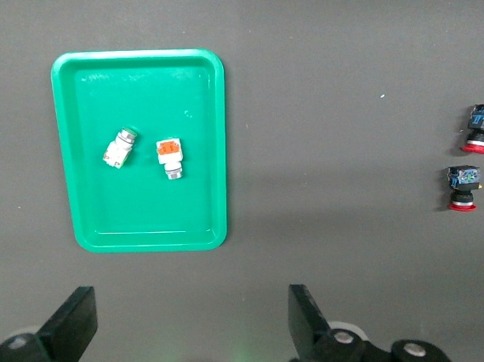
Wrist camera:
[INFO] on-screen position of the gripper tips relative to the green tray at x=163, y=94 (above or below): below
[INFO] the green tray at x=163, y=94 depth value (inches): 21
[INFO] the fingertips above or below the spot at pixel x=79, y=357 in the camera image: above
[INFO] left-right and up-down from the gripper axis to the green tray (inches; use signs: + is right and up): -3, 7
